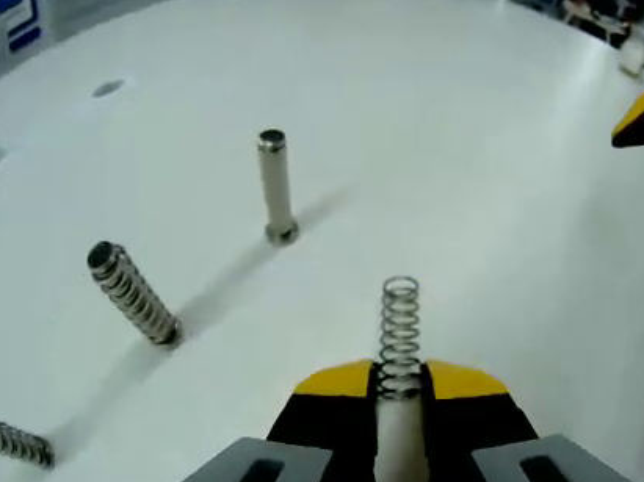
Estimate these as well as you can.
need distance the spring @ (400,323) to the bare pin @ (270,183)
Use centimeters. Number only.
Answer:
8.0
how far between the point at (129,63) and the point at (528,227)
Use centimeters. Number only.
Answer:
47.6
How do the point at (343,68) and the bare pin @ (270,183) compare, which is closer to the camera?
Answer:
bare pin @ (270,183)
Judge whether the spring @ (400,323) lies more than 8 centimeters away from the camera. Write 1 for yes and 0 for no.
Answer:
1
